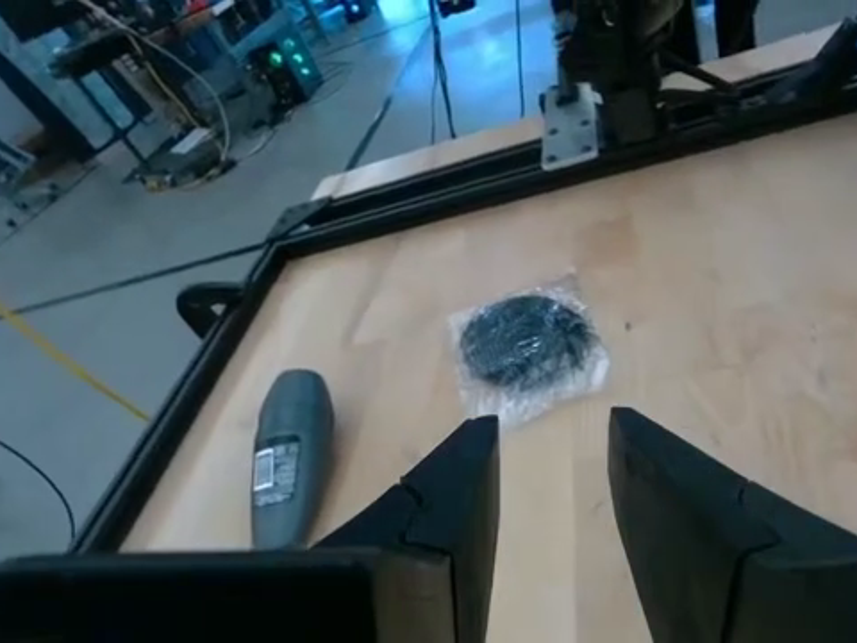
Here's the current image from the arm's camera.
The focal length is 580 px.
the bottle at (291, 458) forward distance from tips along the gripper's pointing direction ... 189 mm
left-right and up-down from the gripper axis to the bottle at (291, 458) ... 128 mm to the left / 128 mm down
